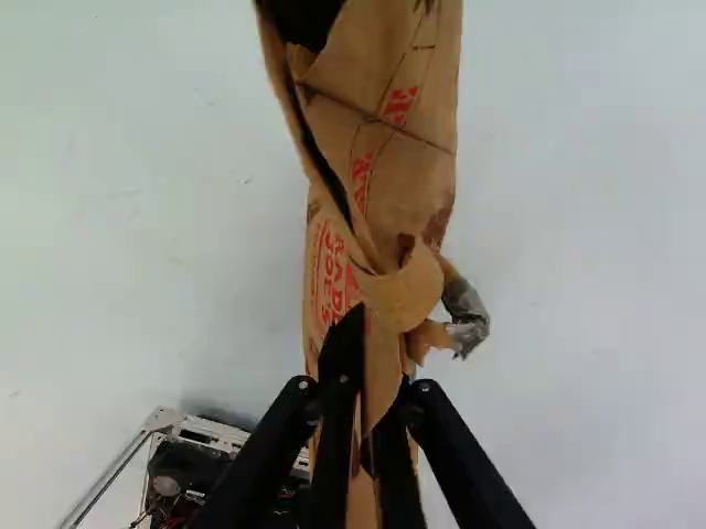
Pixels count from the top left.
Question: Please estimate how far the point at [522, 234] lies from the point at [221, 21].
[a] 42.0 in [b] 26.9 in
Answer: [b] 26.9 in

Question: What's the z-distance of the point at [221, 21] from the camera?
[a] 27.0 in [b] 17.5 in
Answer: [b] 17.5 in

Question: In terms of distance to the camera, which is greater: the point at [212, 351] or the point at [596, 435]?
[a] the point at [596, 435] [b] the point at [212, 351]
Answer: [a] the point at [596, 435]

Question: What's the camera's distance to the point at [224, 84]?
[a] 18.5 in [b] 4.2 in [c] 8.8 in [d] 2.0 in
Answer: [a] 18.5 in

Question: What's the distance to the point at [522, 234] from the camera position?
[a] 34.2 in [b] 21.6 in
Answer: [b] 21.6 in

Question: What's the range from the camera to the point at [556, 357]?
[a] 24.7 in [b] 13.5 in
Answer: [a] 24.7 in

